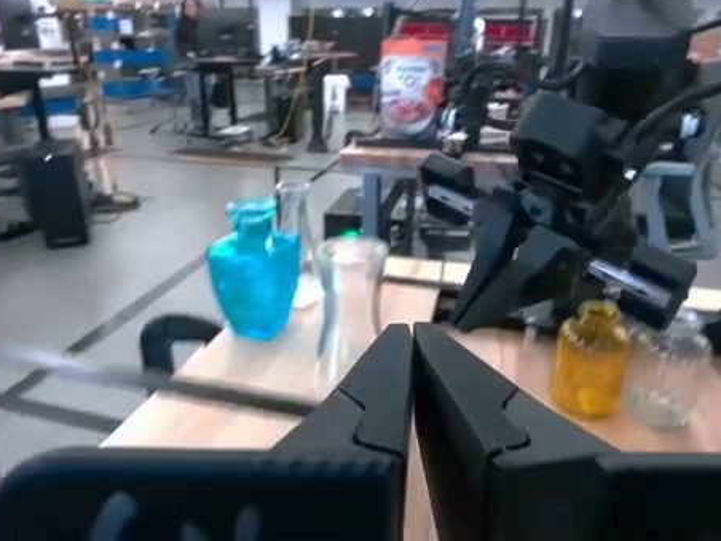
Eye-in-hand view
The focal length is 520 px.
Jaw opening for the teal vase seen at (254, 259)? Report lengths in cm. Answer: 8.2 cm
To pick up the yellow vase seen at (594, 340), how wide is it across? Report lengths in cm. Answer: 5.8 cm
I'm curious how long the teal vase seen at (254, 259) is. Report lengths in cm. Answer: 13.2 cm
